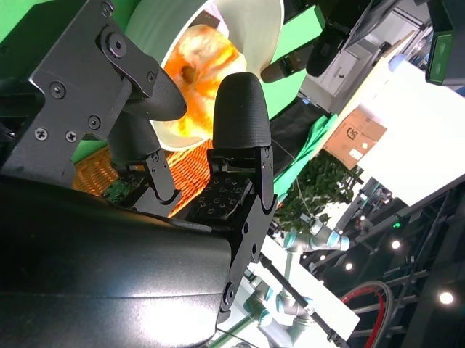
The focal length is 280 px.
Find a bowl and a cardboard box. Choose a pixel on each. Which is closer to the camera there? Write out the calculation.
Bowl: at (262, 32), depth ≈ 33.1 cm
Cardboard box: at (357, 133), depth ≈ 217.2 cm
Comparison: 33.1 < 217.2
Answer: bowl
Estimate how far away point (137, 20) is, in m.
0.248
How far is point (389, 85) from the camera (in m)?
2.127
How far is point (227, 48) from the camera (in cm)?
30.4
